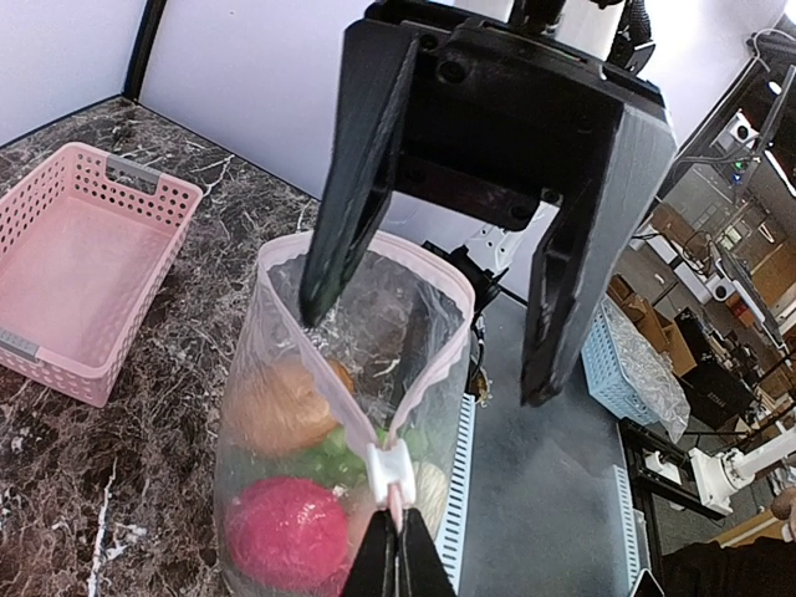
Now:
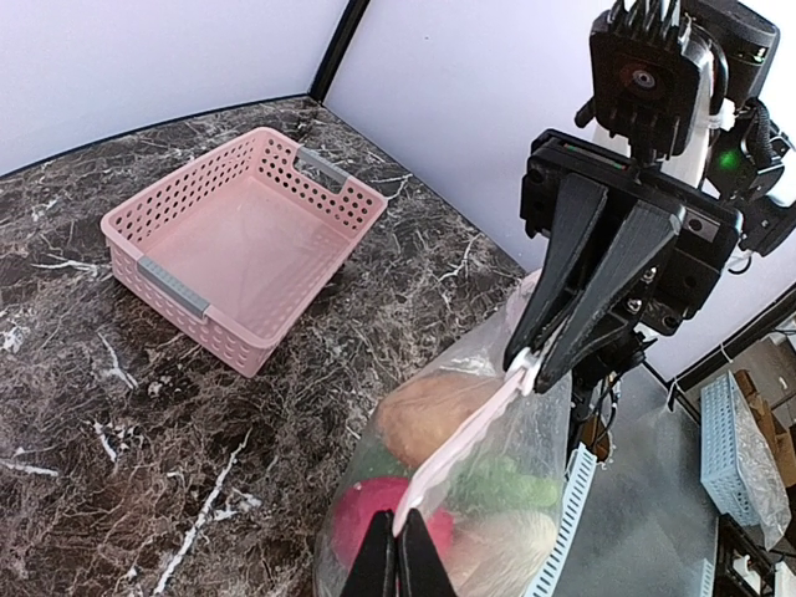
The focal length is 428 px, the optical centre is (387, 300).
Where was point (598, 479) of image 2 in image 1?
[481, 417]
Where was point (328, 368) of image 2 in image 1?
[177, 376]
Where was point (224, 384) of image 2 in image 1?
[80, 420]
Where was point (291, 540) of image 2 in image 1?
[186, 559]
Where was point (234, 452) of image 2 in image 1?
[106, 486]
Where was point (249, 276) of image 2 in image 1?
[81, 302]
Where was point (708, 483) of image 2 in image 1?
[597, 394]
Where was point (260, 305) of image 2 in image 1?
[97, 329]
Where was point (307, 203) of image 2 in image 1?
[127, 210]
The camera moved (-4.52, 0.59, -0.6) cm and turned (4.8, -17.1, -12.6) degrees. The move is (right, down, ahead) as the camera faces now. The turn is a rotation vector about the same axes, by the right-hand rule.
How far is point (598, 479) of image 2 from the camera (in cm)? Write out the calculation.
Same point in image 1: (481, 417)
Lens distortion: too large to triangulate
Depth by eye ≈ 51.6 cm
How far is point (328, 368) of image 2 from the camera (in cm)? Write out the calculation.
Same point in image 1: (177, 376)
Lens distortion: too large to triangulate
Depth by eye ≈ 45.1 cm
